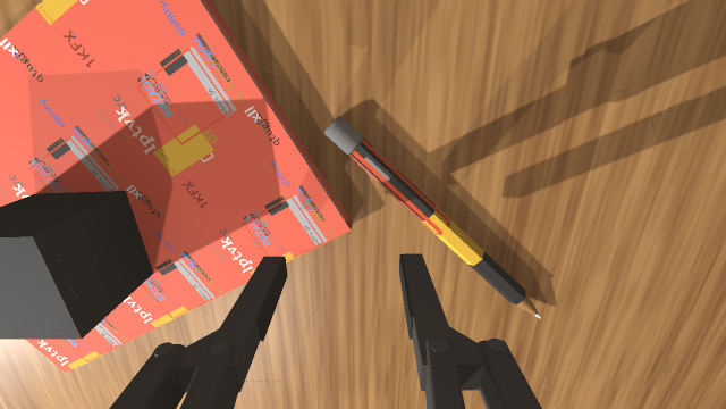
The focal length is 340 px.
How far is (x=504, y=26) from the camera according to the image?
0.130m

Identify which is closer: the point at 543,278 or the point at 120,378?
the point at 543,278

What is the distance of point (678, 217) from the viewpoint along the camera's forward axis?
15.6 centimetres

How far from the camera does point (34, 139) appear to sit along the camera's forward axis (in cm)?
14.8

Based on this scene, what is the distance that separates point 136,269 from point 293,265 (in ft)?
0.239

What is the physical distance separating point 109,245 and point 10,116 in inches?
2.73

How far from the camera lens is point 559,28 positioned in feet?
0.425

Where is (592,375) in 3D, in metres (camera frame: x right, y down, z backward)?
(0.133, 0.099, -0.195)

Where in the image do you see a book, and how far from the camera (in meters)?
[160,145], 0.146 meters

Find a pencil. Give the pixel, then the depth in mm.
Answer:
(427, 213), 152 mm

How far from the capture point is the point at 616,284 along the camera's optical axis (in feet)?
0.562

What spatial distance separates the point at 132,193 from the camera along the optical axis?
0.509ft

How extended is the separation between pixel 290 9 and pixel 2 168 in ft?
0.493

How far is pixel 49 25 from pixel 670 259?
0.289 m

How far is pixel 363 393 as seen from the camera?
21.1cm

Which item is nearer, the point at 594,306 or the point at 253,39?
the point at 253,39

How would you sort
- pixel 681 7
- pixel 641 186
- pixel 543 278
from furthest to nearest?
pixel 543 278 → pixel 641 186 → pixel 681 7

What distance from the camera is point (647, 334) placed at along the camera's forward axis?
18.2 centimetres

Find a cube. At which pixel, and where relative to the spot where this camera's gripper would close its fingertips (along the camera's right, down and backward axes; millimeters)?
(67, 263), offset (-102, -3, 15)

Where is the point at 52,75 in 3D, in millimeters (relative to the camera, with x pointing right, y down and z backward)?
(-126, -52, -137)
